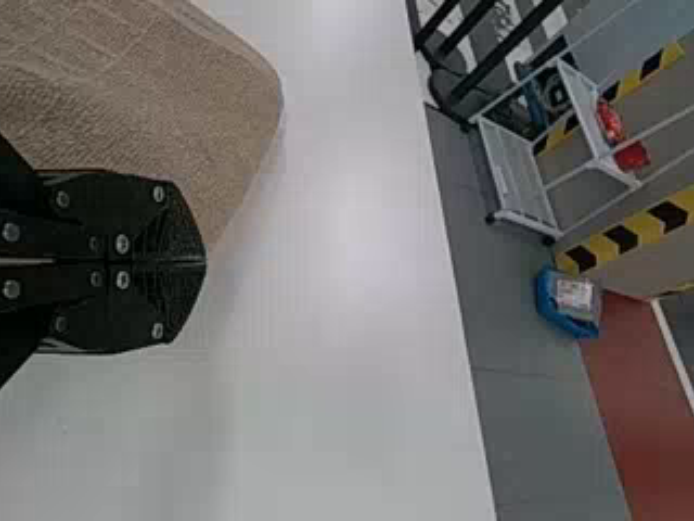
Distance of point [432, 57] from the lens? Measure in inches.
90.1 inches.
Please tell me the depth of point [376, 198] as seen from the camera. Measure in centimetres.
37.5 centimetres.
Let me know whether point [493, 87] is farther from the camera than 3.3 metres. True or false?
False.
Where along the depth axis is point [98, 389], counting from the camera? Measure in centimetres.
21.7 centimetres.
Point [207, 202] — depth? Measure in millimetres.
261 millimetres.
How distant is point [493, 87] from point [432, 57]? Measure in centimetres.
45.7 centimetres.
